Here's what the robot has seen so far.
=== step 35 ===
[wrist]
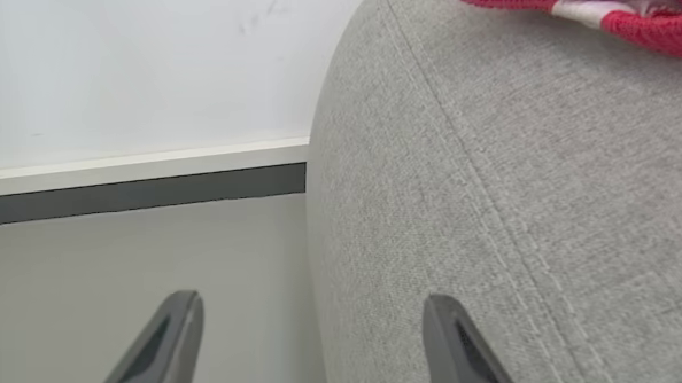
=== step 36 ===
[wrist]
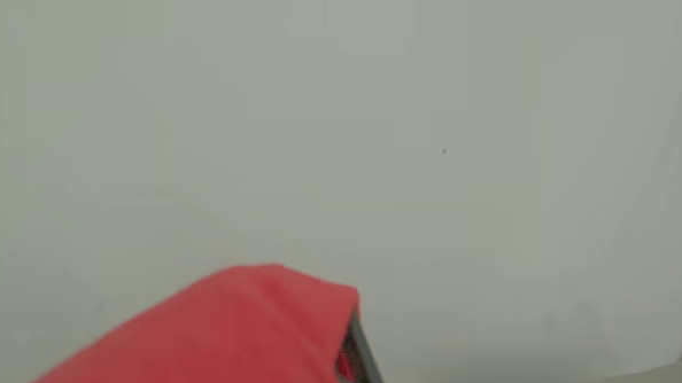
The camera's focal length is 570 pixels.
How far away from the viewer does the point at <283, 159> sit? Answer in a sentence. The point at <283, 159> appears at a camera distance of 56.4 centimetres.
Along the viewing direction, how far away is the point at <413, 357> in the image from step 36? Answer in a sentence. The point at <413, 357> in the image from step 36 sits 74.6 centimetres from the camera.
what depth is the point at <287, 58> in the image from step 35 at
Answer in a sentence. The camera sees the point at <287, 58> in the image from step 35 at a depth of 57.0 centimetres.
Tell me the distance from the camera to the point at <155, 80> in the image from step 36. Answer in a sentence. The point at <155, 80> in the image from step 36 appears at a camera distance of 48.6 centimetres.
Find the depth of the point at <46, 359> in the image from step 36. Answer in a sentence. From the lens, the point at <46, 359> in the image from step 36 is about 52.0 centimetres away.
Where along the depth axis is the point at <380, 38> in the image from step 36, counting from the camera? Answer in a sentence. The range from the camera to the point at <380, 38> in the image from step 36 is 56.7 centimetres.
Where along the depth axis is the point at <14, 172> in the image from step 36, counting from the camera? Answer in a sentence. The point at <14, 172> in the image from step 36 has a depth from the camera of 45.8 centimetres.
